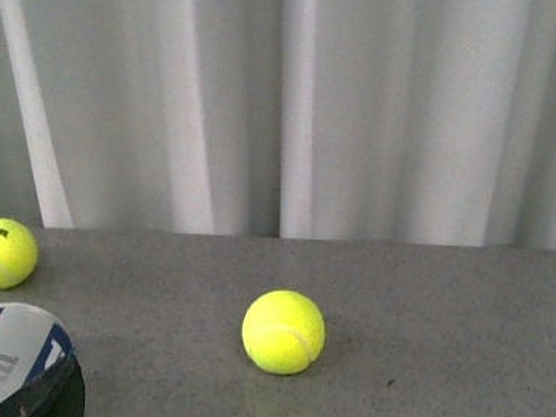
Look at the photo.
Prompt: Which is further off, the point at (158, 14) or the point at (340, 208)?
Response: the point at (340, 208)

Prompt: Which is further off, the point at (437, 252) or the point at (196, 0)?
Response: the point at (437, 252)

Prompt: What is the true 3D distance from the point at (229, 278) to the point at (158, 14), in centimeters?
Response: approximately 27.0 cm

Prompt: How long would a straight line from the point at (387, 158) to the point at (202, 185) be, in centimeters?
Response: approximately 20.8 cm

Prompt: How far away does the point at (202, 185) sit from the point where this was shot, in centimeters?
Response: approximately 67.5 cm

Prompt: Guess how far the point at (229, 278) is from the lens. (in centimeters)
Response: approximately 62.7 cm

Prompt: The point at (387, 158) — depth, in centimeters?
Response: approximately 67.7 cm

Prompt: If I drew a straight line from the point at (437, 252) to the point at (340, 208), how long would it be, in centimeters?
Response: approximately 12.0 cm

